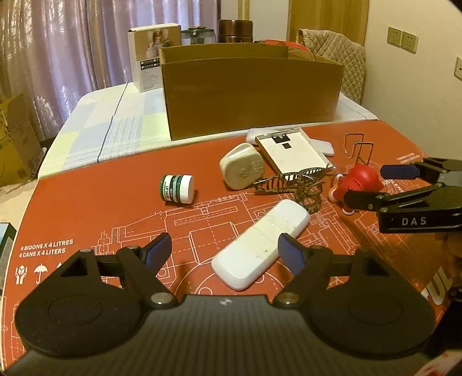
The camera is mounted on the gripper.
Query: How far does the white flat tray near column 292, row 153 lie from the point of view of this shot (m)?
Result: around 0.300m
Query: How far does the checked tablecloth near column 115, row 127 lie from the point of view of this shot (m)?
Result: around 0.380m
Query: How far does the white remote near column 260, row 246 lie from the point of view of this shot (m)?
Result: around 0.183m
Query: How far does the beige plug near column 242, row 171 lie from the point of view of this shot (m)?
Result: around 0.244m
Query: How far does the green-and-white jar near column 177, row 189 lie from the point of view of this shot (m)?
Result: around 0.223m
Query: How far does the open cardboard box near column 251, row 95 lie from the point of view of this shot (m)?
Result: around 0.320m
